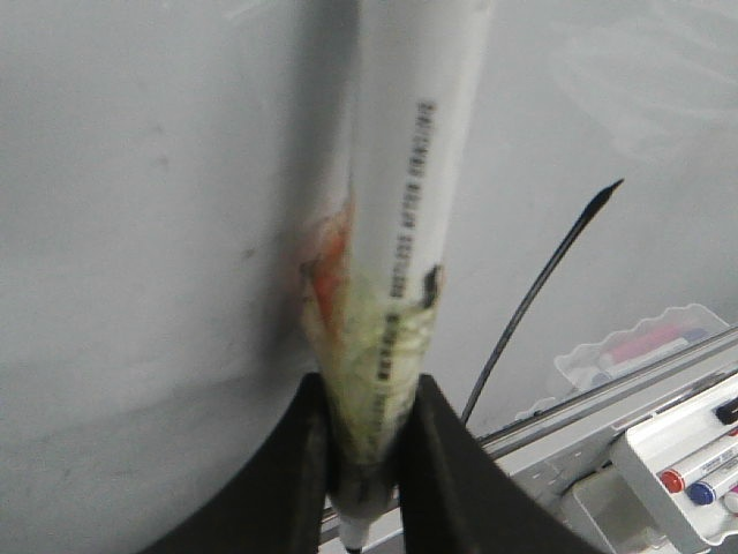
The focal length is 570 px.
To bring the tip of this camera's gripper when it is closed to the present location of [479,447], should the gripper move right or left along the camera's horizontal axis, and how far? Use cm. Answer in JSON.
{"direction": "right", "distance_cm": 1.7}

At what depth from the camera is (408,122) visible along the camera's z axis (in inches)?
2.75

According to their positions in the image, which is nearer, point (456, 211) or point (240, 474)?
point (240, 474)

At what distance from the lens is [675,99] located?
12.7 cm

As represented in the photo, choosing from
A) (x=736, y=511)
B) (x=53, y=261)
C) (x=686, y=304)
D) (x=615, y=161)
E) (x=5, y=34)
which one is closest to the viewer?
(x=5, y=34)

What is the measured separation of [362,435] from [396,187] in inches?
1.77

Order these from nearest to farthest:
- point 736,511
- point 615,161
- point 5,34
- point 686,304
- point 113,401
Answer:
point 5,34 → point 113,401 → point 615,161 → point 686,304 → point 736,511

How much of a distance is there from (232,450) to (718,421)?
1.524 feet

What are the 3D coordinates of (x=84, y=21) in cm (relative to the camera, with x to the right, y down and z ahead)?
(-3.0, -2.5, 6.1)

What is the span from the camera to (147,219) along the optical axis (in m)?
0.082

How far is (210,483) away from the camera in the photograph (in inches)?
5.75

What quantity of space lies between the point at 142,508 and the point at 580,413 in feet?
0.673

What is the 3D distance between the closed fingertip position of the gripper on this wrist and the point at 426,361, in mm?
47

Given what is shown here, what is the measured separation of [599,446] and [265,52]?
0.416 meters

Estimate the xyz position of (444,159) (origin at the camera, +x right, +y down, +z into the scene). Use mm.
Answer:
(10, -12, 74)

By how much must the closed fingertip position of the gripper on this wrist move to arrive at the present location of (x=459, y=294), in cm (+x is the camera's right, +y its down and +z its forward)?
(2.3, -2.3, 2.6)

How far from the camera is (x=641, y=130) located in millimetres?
130

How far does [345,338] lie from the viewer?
0.289 ft

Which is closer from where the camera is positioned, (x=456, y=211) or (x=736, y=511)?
(x=456, y=211)

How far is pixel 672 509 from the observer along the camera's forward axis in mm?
389

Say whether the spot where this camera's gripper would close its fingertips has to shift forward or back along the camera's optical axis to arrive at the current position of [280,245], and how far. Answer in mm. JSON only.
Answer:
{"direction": "back", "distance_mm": 18}

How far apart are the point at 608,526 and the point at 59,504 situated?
0.457 meters

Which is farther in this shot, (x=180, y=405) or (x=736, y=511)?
(x=736, y=511)

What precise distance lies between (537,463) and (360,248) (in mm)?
260

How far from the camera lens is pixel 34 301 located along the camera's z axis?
0.082 m

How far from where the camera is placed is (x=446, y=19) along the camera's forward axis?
64 mm

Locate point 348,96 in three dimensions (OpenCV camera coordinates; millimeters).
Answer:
(-3, -23, 83)
